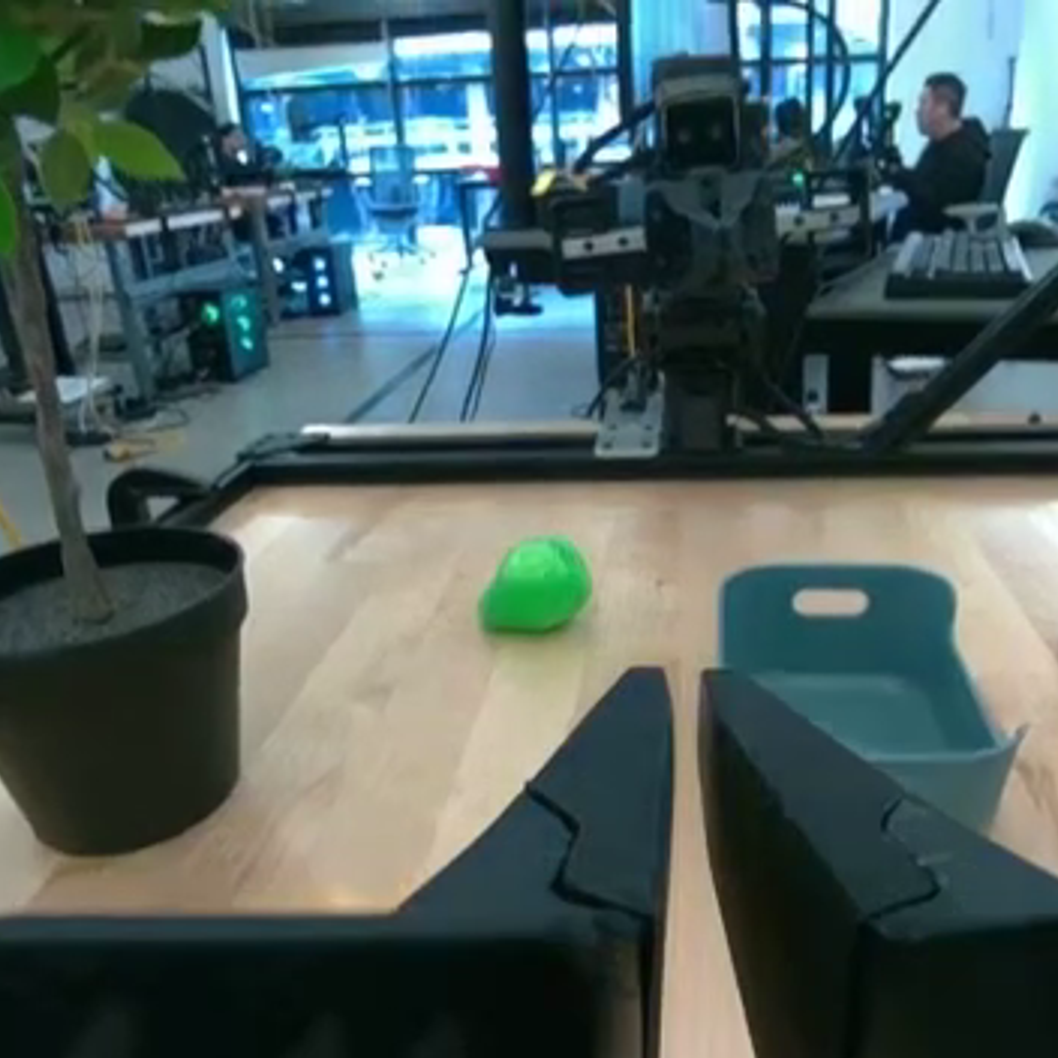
For someone being photographed and looking back at this camera, is the tupperware on their left or right? Left
Which side of the ball is the inner side, facing the tupperware, in the image, right or left? Right
